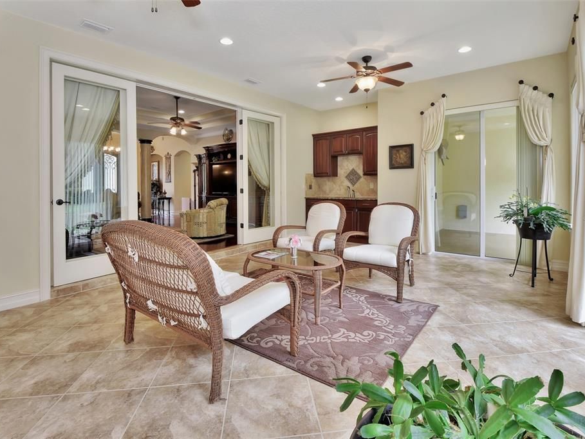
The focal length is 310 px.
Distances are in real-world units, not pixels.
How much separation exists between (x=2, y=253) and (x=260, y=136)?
436cm

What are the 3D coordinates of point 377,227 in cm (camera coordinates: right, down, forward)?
(111, 10, 403)

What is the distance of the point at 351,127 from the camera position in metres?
7.19

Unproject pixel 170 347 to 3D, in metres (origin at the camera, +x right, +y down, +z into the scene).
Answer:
(-0.91, 0.96, 2.29)

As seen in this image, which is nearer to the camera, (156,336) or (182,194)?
(156,336)

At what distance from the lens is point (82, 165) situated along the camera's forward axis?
3.68 metres

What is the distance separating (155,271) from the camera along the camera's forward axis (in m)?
1.78

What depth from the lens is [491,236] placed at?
5.14 meters

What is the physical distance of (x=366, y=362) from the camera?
6.80 feet

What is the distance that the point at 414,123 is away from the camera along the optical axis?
5.55m

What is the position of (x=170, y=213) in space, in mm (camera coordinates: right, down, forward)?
(-4897, -245, 12276)

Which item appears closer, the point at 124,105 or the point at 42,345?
the point at 42,345

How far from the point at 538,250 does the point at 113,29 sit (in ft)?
20.6

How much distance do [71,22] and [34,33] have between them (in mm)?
381

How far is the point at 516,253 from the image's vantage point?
193 inches

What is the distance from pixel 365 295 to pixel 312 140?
16.0ft

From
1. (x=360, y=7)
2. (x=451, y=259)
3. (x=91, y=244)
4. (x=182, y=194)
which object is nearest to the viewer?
(x=360, y=7)

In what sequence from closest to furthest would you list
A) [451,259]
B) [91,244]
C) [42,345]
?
1. [42,345]
2. [91,244]
3. [451,259]

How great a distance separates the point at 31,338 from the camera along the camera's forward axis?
2.44 meters

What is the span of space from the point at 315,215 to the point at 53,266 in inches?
129

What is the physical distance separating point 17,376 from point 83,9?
338cm

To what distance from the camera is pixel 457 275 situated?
13.7 feet
